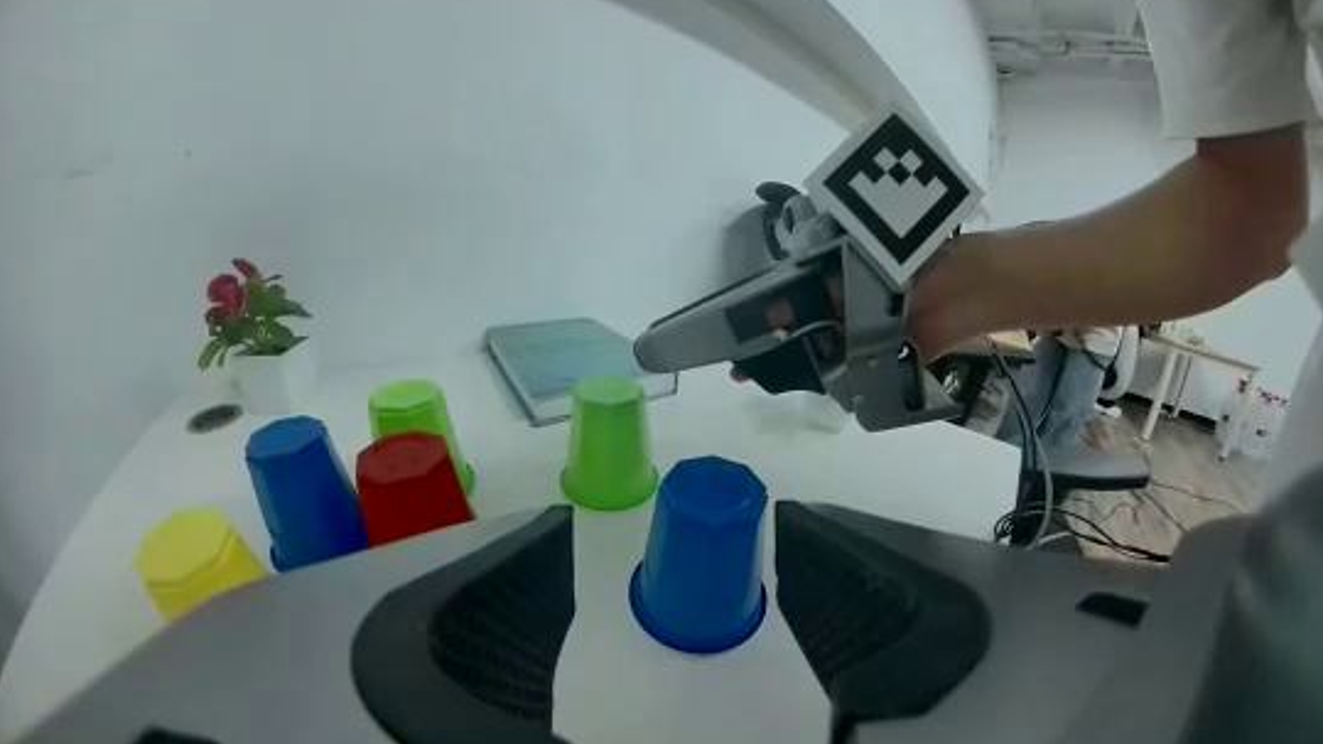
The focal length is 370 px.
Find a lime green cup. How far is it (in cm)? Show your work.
Pixel: (609, 475)
Opposite edges: (570, 444), (649, 444)
Size in the image = 649 - 570 = 79 px
Actual size ~ 5.3 cm
Depth = focal length * actual size / size in the image = 370 * 5.3 / 79 = 24.8 cm
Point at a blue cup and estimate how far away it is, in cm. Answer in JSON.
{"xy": [695, 592], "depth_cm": 14.2}
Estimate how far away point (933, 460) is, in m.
0.312
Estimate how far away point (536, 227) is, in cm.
52.2
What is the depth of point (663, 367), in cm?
19.7
